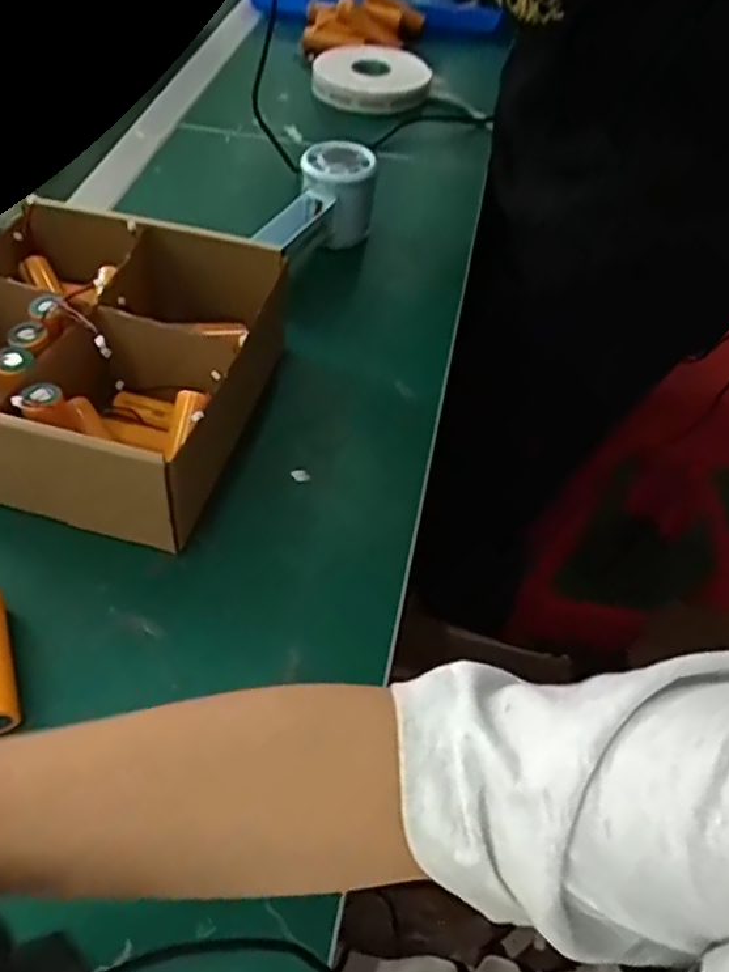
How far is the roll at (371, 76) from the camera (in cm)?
76.8
